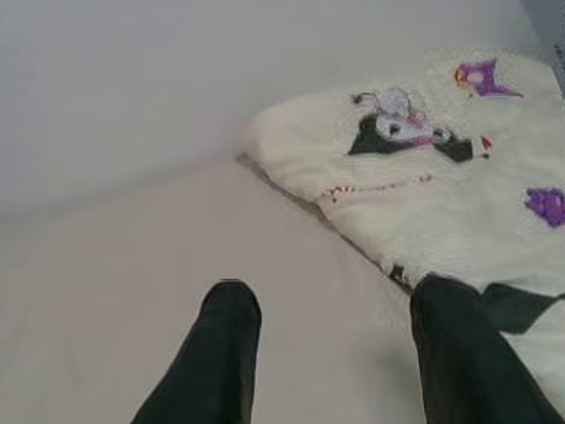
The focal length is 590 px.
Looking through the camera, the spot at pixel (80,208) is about 881 millimetres away.
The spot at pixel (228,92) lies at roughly 938 millimetres from the camera.
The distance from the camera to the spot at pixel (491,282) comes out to 618 millimetres.
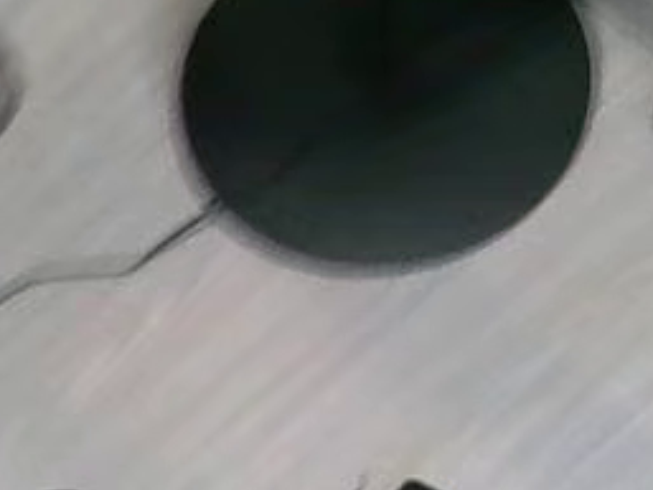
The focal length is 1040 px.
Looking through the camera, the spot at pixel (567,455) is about 729 millimetres away.
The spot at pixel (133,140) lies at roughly 886 millimetres from the camera.
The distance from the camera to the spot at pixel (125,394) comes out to 783 millimetres.
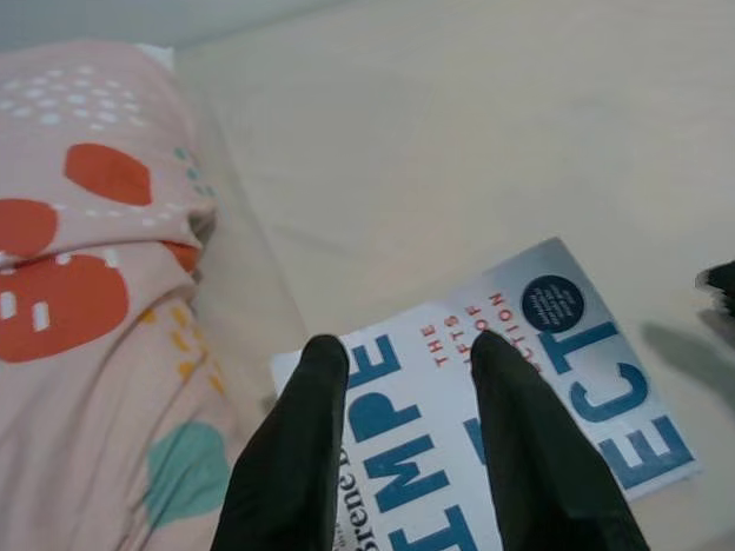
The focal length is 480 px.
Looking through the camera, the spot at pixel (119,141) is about 368 millimetres away.
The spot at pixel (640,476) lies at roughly 233 millimetres from the camera.
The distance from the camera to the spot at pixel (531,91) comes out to 490 millimetres.
